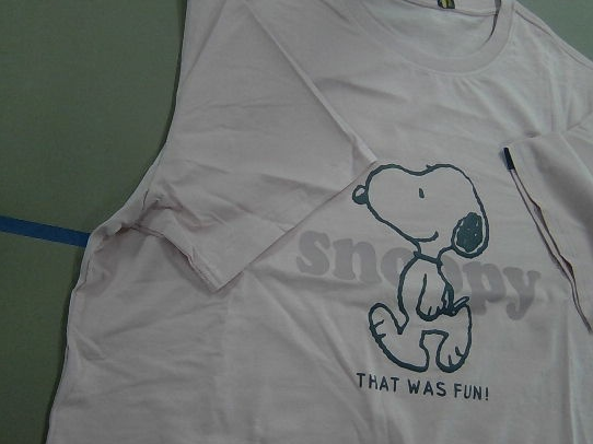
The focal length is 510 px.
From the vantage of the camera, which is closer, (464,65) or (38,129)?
(38,129)

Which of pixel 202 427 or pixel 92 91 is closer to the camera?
pixel 202 427

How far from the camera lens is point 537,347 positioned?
412mm

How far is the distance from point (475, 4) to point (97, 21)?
13.62 inches

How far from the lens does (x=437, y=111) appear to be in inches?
17.69

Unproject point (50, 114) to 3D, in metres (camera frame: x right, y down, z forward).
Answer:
(-0.171, -0.075, 0.351)

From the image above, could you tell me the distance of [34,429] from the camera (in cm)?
29.8

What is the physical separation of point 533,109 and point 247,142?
0.911 ft

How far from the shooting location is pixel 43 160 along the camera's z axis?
1.120 feet

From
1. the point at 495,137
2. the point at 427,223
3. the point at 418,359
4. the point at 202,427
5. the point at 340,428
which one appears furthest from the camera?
the point at 495,137

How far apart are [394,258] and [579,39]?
1.074 ft

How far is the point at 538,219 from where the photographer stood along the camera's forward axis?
1.469 feet

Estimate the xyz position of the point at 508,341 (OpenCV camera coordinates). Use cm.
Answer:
(16.7, 9.5, 40.6)

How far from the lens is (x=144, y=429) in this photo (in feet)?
1.033

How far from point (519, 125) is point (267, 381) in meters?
0.324

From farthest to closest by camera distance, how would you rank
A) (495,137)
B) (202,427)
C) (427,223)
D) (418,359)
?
(495,137) > (427,223) > (418,359) > (202,427)

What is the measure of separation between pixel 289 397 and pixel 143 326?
109 millimetres

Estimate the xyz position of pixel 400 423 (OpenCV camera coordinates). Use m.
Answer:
(0.074, 0.143, 0.362)

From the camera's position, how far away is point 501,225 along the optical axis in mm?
436

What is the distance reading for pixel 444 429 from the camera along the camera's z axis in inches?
14.59

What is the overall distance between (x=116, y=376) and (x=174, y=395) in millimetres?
39

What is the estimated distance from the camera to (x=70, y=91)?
0.359 m
